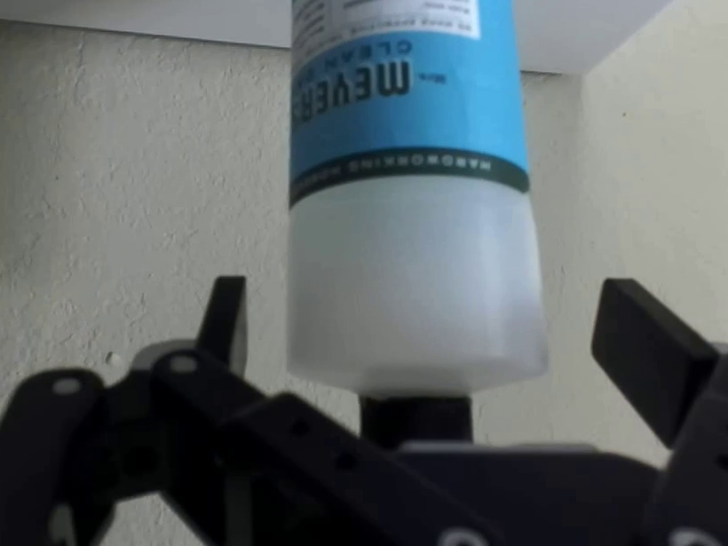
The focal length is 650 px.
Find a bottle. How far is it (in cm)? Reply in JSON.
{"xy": [416, 313], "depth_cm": 13.9}
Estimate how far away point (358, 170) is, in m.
0.150
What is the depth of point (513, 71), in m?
0.165
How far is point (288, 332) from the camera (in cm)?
16.2
